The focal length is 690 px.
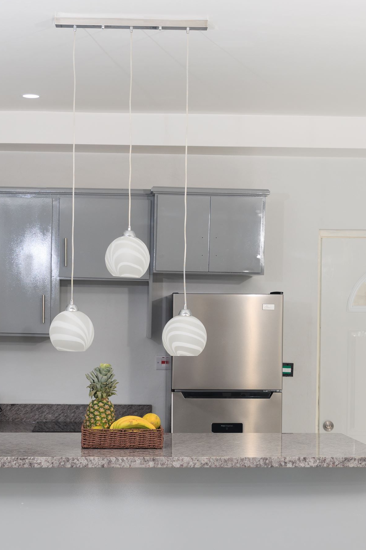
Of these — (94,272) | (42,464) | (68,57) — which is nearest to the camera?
(42,464)

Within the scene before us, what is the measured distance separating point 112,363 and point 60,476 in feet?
6.42

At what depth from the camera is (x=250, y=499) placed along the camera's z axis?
2479mm

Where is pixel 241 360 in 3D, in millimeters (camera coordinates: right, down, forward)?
(327, 480, 3900)

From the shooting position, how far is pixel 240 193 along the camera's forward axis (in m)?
4.11

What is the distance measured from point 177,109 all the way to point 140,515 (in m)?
2.53

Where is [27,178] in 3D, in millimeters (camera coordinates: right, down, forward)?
(-982, -608, 4407)

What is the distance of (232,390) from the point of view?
389 centimetres

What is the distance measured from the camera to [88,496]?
2.43m

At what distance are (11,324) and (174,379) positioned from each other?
1017 millimetres

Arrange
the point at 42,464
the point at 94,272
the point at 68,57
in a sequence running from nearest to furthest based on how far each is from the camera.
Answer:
1. the point at 42,464
2. the point at 68,57
3. the point at 94,272

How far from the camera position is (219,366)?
3.89 metres

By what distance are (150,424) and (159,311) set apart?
1829 mm

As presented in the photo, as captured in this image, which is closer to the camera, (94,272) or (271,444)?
(271,444)

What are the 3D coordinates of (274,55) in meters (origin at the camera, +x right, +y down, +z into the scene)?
(0.42, -1.01, 3.32)

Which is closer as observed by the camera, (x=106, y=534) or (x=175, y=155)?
(x=106, y=534)

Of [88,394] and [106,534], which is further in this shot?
[88,394]

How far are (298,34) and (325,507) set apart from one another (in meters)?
1.96

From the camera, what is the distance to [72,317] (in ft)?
7.69

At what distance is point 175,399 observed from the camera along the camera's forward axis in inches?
151

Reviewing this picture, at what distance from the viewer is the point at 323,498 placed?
2496 millimetres

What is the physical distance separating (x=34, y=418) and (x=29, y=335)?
57 centimetres

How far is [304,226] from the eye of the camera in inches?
179
